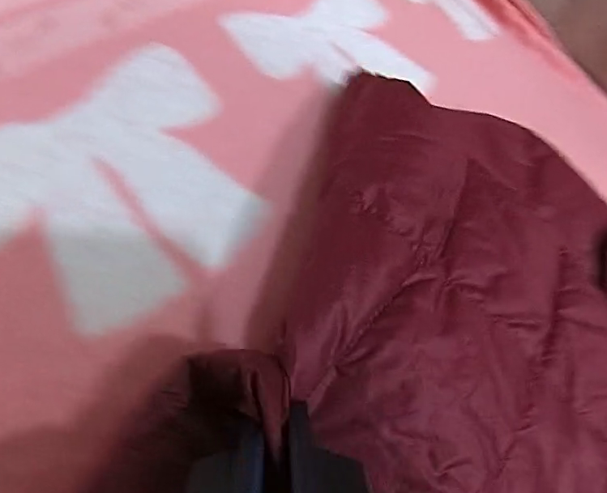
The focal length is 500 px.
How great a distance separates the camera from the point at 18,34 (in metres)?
0.162

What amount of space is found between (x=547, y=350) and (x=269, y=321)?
0.381 feet

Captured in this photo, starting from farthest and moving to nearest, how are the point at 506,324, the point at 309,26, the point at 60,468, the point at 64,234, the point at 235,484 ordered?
the point at 309,26 > the point at 506,324 > the point at 64,234 > the point at 60,468 > the point at 235,484

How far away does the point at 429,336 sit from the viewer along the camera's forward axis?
158 millimetres

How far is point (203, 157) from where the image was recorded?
174mm

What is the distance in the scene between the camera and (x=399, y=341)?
153 mm

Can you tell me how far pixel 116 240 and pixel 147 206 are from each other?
0.055ft

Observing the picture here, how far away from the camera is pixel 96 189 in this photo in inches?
5.77

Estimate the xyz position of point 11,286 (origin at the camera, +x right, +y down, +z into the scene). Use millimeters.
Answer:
(-80, 10, 120)

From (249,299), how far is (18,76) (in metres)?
0.117

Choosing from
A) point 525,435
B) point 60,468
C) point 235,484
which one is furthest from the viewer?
point 525,435

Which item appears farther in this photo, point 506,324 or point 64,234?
point 506,324

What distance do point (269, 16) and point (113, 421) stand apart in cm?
20.0

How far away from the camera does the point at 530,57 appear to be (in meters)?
0.349

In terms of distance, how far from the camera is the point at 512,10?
0.363 m

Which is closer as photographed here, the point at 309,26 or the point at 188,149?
the point at 188,149

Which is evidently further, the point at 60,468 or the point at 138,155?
the point at 138,155

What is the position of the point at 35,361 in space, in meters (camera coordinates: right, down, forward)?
(-0.070, 0.029, 0.114)

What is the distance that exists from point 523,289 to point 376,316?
81 mm

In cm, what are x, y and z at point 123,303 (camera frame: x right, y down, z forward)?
(-5.1, 1.6, 13.5)

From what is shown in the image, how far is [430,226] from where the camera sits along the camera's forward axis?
0.184 m

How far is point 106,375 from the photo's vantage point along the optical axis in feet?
0.404

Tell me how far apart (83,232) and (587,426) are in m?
0.206
